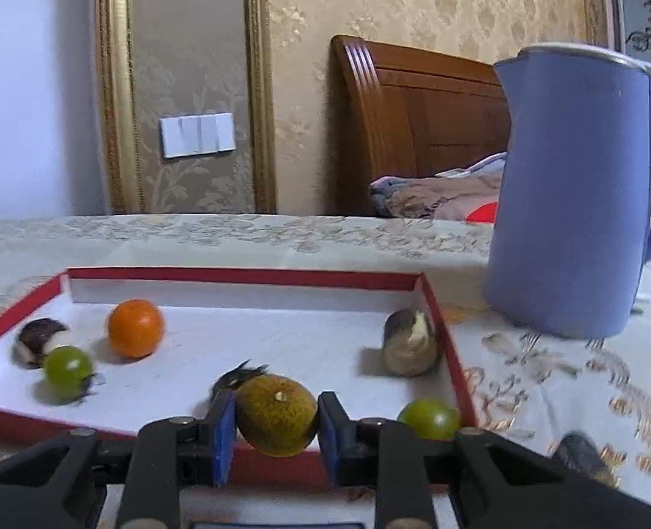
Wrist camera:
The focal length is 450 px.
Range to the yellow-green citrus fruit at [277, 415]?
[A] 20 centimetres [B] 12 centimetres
B
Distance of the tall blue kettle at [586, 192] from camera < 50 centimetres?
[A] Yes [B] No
A
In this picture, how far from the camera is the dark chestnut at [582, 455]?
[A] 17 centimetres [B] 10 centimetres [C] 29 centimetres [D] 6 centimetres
A
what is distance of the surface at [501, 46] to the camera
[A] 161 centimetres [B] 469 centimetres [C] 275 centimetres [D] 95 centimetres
A
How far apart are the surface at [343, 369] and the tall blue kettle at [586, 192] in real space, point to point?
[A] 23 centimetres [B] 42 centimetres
A
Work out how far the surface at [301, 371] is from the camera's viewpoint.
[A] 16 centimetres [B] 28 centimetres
B
